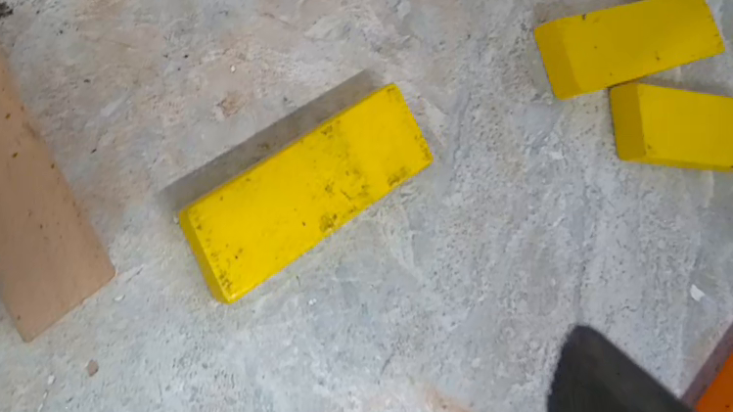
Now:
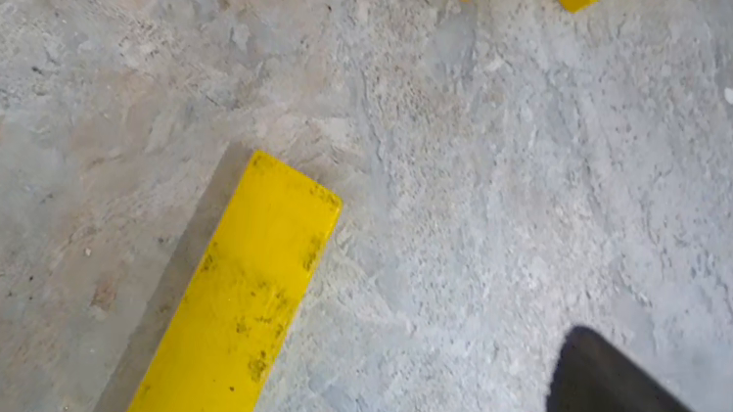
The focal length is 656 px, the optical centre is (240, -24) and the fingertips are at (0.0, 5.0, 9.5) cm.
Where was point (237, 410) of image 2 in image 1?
[299, 241]
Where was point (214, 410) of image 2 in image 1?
[285, 228]
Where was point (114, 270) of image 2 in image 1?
[244, 95]
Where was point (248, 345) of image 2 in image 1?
[327, 203]
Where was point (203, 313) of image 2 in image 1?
[309, 159]
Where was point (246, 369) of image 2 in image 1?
[318, 218]
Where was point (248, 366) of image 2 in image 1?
[321, 217]
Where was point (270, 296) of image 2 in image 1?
[357, 183]
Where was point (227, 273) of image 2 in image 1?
[337, 147]
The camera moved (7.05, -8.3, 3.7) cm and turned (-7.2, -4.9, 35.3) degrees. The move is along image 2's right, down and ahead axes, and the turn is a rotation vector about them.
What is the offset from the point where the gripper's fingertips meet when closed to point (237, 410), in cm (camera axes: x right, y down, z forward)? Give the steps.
In image 1: (299, 241)
Lens distortion: small
Corrected for the turn = (299, 241) rotated by (7.2, 4.9, -35.3) degrees = (466, 62)
Shift in y = 62 - 410 = -348 px
Pixels from centre = 62 - (-24) = 86 px
Depth = (focal length * move down - pixels from centre * move ahead) / shift = (656 * (-8.3) - 86 * 3.7) / (-348) = (-5444.8 - 318.2) / (-348) = -5763 / (-348) = 16.6 cm
Right of the camera ≈ -0.1 cm
Down from the camera ≈ 10.3 cm
Offset = (right, down, depth) - fingertips = (-0.1, 10.3, 16.6) - (0.0, 5.0, 9.5) = (-0.1, 5.3, 7.1) cm
Is that point where the fingertips would close? no
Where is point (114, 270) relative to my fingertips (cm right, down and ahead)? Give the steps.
In image 1: (244, 95)
Lens distortion: small
Corrected for the turn = (244, 95) rotated by (7.2, 4.9, -35.3) degrees = (340, -24)
Shift in y = -24 - 270 = -294 px
Pixels from centre = -24 - (-24) = 0 px
Depth = (focal length * move down - pixels from centre * move ahead) / shift = (656 * (-8.3) - 0 * 3.7) / (-294) = (-5444.8 - 0) / (-294) = -5444.8 / (-294) = 18.5 cm
Right of the camera ≈ -3.5 cm
Down from the camera ≈ 7.7 cm
Offset = (right, down, depth) - fingertips = (-3.5, 7.7, 18.5) - (0.0, 5.0, 9.5) = (-3.5, 2.7, 9.0) cm
Is that point where the fingertips would close? no
